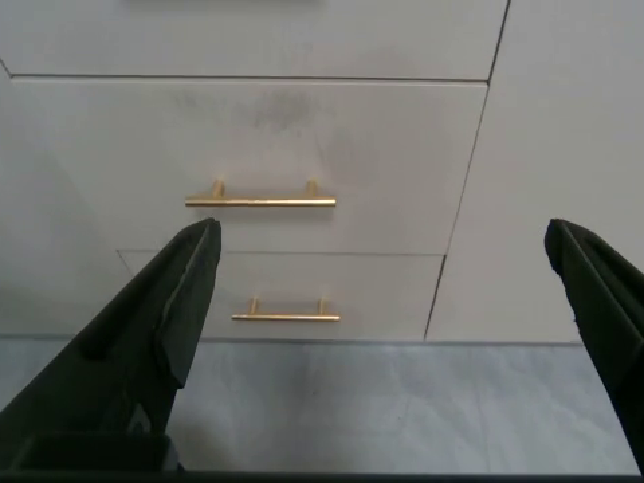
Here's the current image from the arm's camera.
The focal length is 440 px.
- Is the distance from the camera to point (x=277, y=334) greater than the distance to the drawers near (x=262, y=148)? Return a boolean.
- true
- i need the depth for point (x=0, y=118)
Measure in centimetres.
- 41.5 centimetres
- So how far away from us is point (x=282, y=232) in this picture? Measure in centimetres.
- 52.5 centimetres
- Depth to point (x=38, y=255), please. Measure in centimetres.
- 58.7 centimetres
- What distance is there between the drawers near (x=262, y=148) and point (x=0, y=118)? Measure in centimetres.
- 23.3 centimetres
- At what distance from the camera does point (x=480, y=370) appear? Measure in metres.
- 0.700 metres
